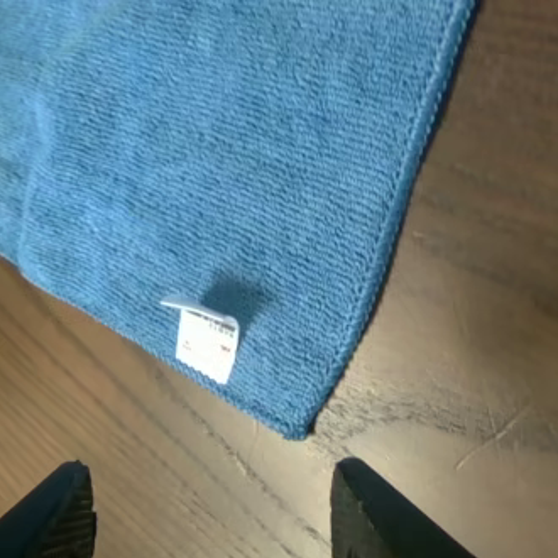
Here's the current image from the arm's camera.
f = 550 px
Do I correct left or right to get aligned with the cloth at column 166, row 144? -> Left
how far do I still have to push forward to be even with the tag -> Roughly 8 centimeters
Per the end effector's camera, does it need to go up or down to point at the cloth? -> Up
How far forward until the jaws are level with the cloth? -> Roughly 11 centimeters
